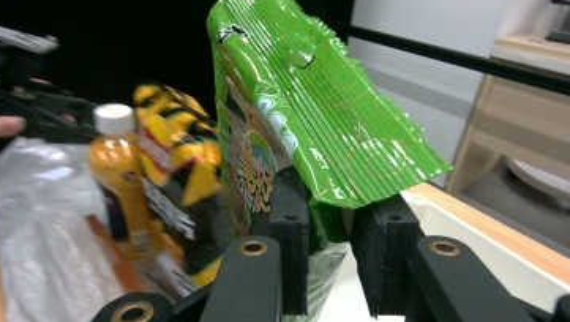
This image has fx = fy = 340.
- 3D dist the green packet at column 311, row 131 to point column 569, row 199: 1.959 meters
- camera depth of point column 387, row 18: 1.539 meters
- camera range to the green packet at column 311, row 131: 0.094 meters
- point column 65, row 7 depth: 1.040 meters
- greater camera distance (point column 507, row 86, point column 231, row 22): point column 507, row 86
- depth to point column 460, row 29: 1.337 meters
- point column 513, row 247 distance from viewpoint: 0.451 meters
